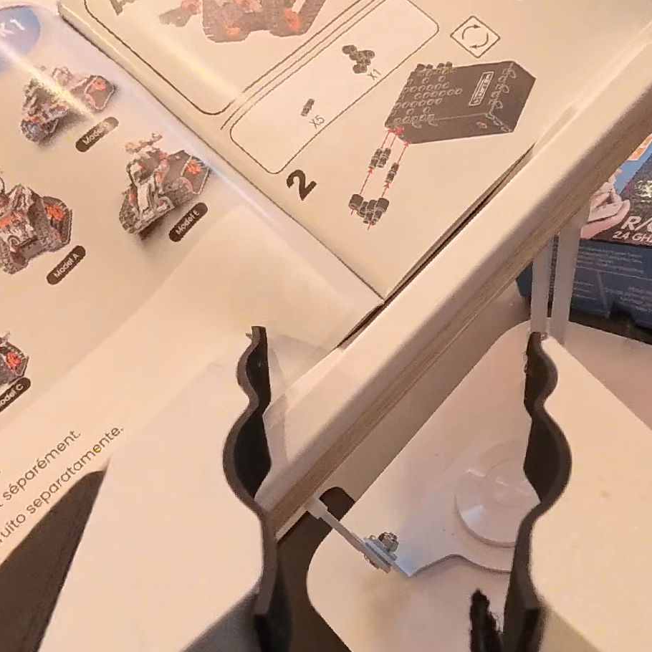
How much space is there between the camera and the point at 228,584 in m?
0.071

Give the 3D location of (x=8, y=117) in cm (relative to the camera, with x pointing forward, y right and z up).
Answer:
(16.8, -7.8, 5.0)

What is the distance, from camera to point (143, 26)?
0.592ft

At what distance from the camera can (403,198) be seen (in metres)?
0.161

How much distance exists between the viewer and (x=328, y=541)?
0.328 metres

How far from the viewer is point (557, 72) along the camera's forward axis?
0.175 meters

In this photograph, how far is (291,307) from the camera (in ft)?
0.491

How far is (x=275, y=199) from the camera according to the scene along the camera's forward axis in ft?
0.533

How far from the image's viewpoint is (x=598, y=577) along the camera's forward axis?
2.58 inches

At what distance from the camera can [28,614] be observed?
0.070 m
